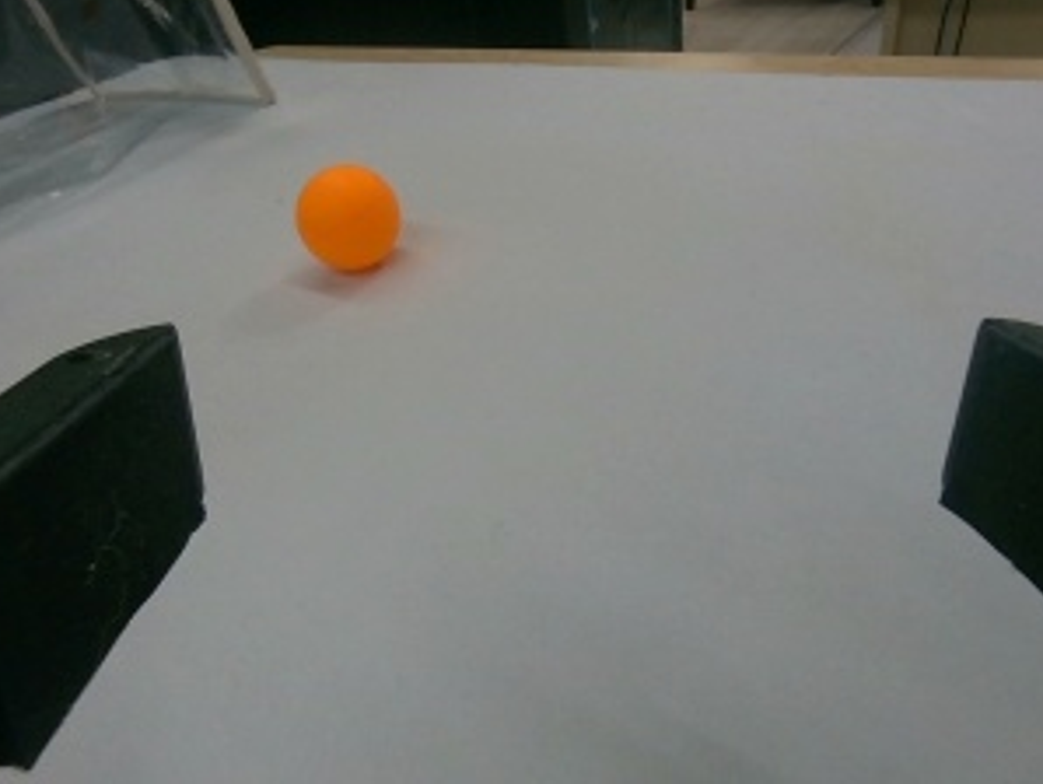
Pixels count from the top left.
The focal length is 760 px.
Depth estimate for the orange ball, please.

282 mm.

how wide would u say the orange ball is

39 mm.

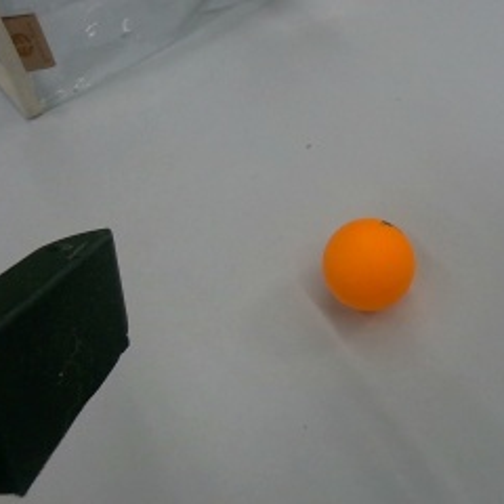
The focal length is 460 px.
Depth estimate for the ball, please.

186 mm.

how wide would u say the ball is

40 mm.

